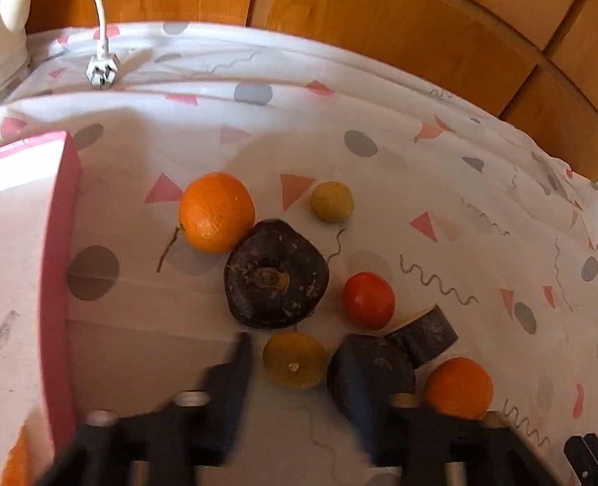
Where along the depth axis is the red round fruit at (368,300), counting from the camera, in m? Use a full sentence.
From the lens, the red round fruit at (368,300) is about 0.145 meters away.

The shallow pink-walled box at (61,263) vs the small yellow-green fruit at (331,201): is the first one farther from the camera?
No.

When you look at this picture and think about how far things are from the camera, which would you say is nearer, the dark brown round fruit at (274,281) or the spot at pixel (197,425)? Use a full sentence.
Of the dark brown round fruit at (274,281) and the spot at pixel (197,425), the shallower in depth is the spot at pixel (197,425).

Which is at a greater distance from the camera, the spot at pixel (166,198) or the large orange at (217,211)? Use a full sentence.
Measured from the camera, the farther of the spot at pixel (166,198) and the large orange at (217,211) is the spot at pixel (166,198).

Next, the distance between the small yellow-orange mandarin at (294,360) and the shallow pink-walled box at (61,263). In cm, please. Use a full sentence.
The distance separating the small yellow-orange mandarin at (294,360) and the shallow pink-walled box at (61,263) is roughly 12.3 centimeters.

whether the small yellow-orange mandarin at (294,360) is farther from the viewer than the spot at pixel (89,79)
No.

